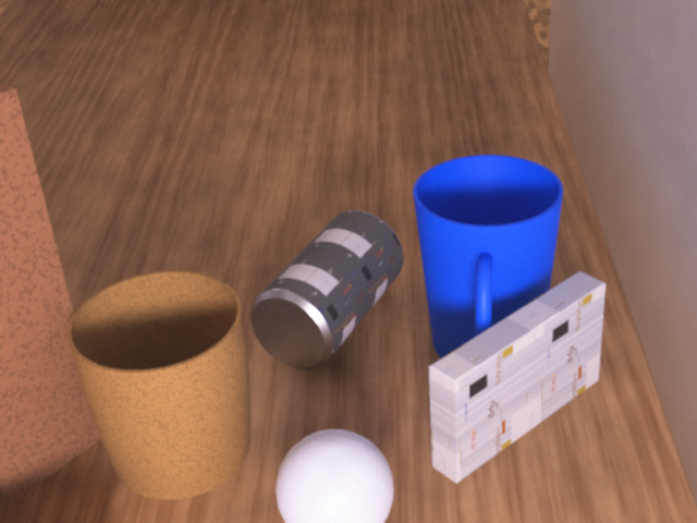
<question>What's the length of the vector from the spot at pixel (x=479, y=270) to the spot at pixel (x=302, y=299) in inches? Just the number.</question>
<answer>5.0</answer>
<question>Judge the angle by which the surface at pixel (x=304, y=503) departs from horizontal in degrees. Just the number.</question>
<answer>63</answer>
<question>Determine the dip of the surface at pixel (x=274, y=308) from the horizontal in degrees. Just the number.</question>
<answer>90</answer>
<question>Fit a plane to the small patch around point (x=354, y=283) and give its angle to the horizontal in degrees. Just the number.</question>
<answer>58</answer>
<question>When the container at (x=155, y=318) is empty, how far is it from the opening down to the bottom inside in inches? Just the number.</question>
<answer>3.9</answer>
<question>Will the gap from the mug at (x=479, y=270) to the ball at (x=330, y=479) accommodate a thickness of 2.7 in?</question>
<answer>yes</answer>
